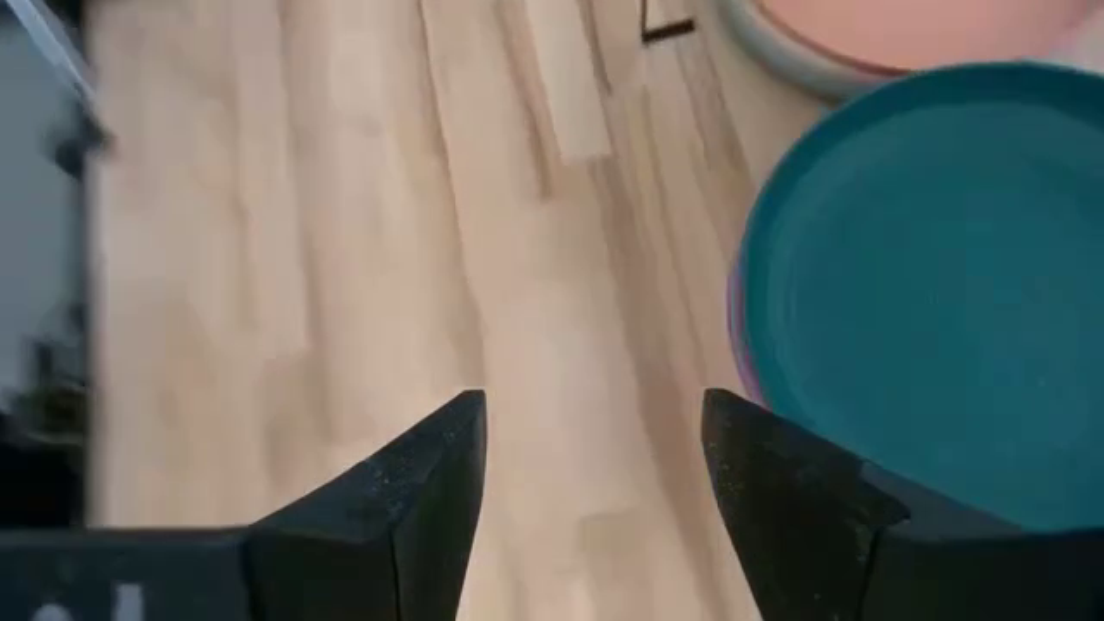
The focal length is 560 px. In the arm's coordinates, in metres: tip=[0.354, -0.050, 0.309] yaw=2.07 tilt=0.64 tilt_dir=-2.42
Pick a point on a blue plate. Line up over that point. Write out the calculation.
Blue plate: at (922, 261)
Where the gripper would land: (632, 449)
Gap right in the image: about 0.132 m
Gap up in the image: about 0.074 m
Image right, in the arm's axes = (cos(yaw), sin(yaw)) = (cos(2.07), sin(2.07)) = (-0.479, 0.878)
Image up, in the arm's axes = (-sin(yaw), cos(yaw)) = (-0.878, -0.479)
Move = gap right * image right + gap up * image up = 0.132 * (-0.479, 0.878) + 0.074 * (-0.878, -0.479) = (-0.128, 0.080) m
New position = tip + move = (0.354, -0.050) + (-0.128, 0.080) = (0.226, 0.030) m
Distance to move = sqrt((-0.128)^2 + 0.080^2) = 0.151 m
Lined up already (within 0.02 m)? 0.151 >= 0.02, so no
